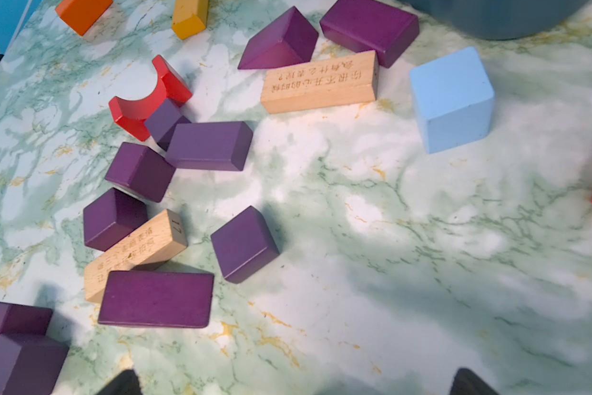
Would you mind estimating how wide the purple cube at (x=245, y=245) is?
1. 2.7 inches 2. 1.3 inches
2

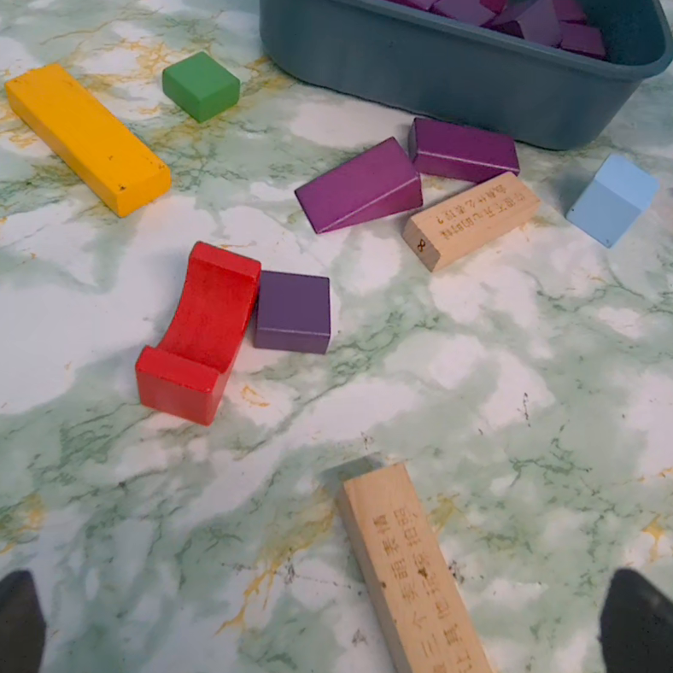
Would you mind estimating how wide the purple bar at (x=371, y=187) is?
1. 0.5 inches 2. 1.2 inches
2

